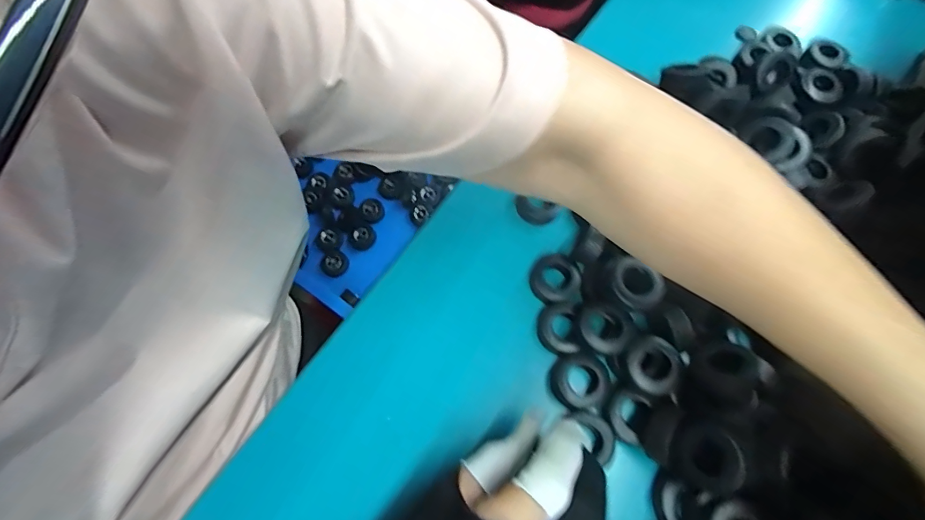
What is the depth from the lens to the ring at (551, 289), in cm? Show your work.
Edge pixels: (528, 279), (581, 279)
Actual size across the view ≈ 4.0 cm
Size in the image = 581 − 528 = 53 px
Focal length ≈ 430 px
Distance = focal length × actual size ÷ size in the image = 430 × 4.0 ÷ 53 = 32.5 cm
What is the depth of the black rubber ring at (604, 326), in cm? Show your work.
Edge pixels: (576, 329), (633, 329)
Actual size across the view ≈ 3.9 cm
Size in the image = 633 − 576 = 57 px
Distance = focal length × actual size ÷ size in the image = 430 × 3.9 ÷ 57 = 29.4 cm
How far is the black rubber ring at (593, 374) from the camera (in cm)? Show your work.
Edge pixels: (548, 382), (610, 382)
Actual size across the view ≈ 4.3 cm
Size in the image = 610 − 548 = 62 px
Distance = focal length × actual size ÷ size in the image = 430 × 4.3 ÷ 62 = 29.8 cm
